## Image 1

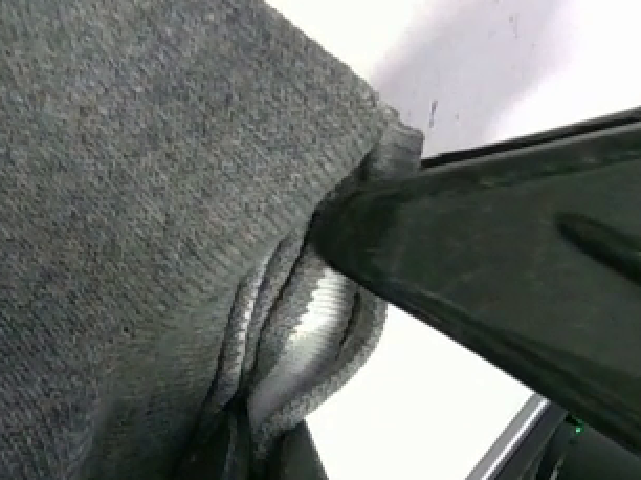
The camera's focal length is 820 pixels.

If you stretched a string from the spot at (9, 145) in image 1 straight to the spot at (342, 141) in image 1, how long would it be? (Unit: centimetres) 5.8
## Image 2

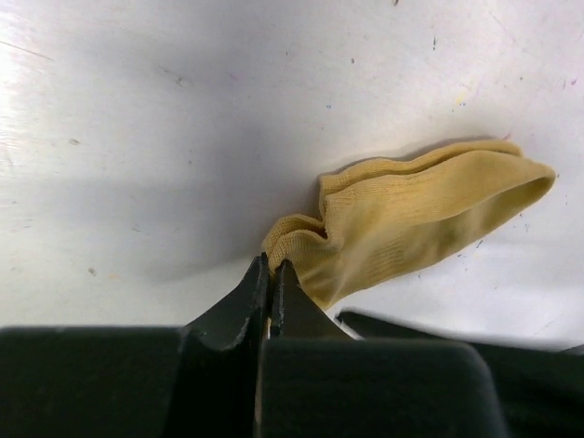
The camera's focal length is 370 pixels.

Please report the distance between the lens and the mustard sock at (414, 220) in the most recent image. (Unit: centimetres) 15.7
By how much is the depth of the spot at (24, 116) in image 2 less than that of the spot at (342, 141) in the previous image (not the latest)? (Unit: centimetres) 3.7
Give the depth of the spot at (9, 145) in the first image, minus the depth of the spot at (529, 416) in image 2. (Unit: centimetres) -3.4
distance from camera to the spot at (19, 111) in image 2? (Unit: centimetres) 9.7
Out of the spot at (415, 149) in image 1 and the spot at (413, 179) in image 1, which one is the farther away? spot at (415, 149) in image 1
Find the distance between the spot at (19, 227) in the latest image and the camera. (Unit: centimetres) 11.4
